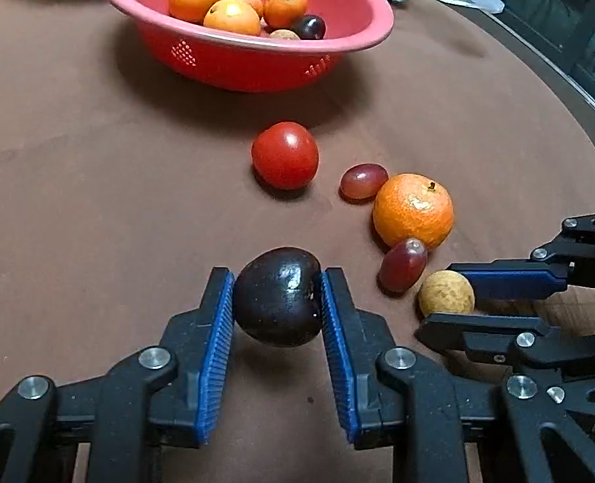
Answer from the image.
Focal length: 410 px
the red colander bowl seen at [249, 67] depth from viewpoint (centimeters):
21.0
measured distance the red colander bowl seen at [249, 67] to the orange seen at [414, 211] (centimeters):
11.9
the tomato seen at [286, 155] to the dark plum seen at [277, 306] dist (centimeters):
10.1
the orange seen at [414, 211] camera depth (centimeters):
18.9
the dark plum seen at [277, 306] vs the tomato seen at [286, 155] farther:
tomato
depth reading for the surface at [412, 301] (centimeters):
19.6
